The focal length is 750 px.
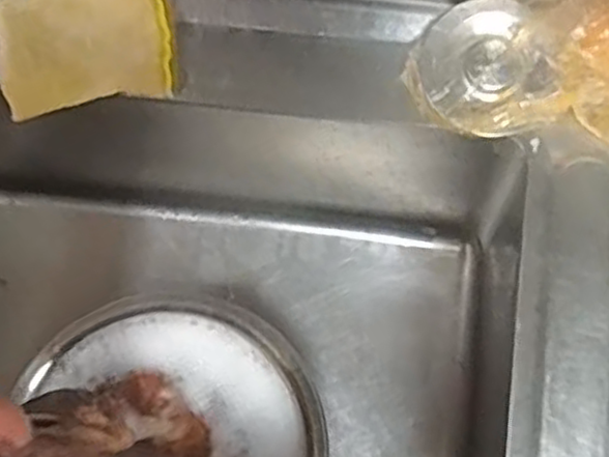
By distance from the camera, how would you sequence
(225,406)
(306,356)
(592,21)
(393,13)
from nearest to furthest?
(592,21), (393,13), (225,406), (306,356)

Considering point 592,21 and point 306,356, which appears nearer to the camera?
point 592,21

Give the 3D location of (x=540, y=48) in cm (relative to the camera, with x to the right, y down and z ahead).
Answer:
(14.1, -10.8, 43.7)

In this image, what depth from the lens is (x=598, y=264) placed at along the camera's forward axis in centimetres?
41.7

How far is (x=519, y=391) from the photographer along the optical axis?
1.322ft

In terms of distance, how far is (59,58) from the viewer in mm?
473

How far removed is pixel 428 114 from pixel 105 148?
0.339 metres

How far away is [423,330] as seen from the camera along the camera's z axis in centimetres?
65.1

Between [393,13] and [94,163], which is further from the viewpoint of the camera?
[94,163]

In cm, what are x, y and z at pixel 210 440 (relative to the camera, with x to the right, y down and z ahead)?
(-7.3, 16.9, 59.5)

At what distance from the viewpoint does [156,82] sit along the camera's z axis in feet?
1.544

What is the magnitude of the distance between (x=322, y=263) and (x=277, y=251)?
0.044 m

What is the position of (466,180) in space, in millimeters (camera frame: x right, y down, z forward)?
(127, -37, 573)

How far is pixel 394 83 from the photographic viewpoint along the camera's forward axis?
46.0 cm

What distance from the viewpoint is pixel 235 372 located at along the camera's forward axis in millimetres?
602

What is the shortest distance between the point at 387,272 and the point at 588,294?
0.270 metres

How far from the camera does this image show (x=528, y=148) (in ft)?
1.431

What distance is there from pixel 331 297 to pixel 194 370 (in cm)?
14.3

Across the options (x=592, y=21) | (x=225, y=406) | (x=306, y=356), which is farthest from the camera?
(x=306, y=356)

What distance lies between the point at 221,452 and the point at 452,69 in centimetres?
34.7

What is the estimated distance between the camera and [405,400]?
25.23 inches

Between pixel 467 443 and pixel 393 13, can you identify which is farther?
pixel 467 443

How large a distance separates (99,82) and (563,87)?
280mm
